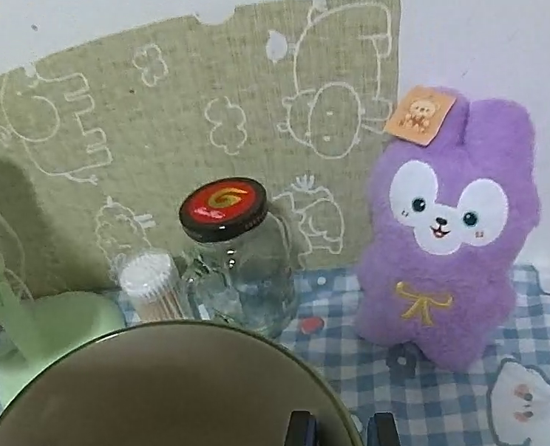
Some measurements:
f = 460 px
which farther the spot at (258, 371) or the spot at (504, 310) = spot at (504, 310)
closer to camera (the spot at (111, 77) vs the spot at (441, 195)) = spot at (441, 195)
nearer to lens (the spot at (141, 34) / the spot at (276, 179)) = spot at (141, 34)
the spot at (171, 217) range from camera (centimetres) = 45
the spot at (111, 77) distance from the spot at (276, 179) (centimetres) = 18
